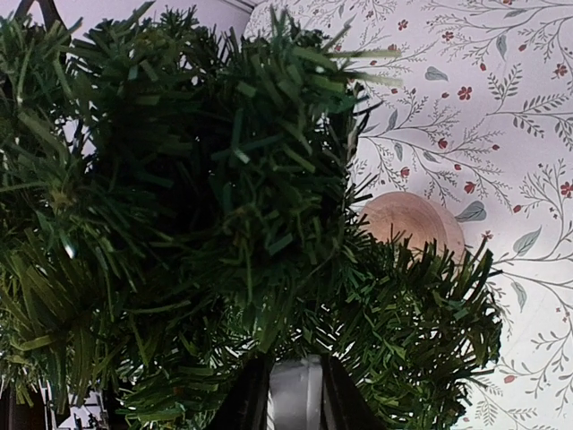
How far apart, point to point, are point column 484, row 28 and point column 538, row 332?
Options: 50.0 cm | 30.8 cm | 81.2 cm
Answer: 30.8 cm
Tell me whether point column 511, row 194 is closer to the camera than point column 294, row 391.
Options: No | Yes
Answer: No
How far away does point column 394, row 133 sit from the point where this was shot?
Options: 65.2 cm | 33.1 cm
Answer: 33.1 cm
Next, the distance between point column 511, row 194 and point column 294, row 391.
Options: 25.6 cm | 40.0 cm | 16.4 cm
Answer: 25.6 cm
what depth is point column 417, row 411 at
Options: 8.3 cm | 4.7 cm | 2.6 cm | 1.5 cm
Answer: 8.3 cm
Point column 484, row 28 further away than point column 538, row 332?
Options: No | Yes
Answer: Yes
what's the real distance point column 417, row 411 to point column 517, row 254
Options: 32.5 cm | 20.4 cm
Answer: 20.4 cm
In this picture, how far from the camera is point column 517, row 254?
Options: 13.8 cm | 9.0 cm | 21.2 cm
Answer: 21.2 cm
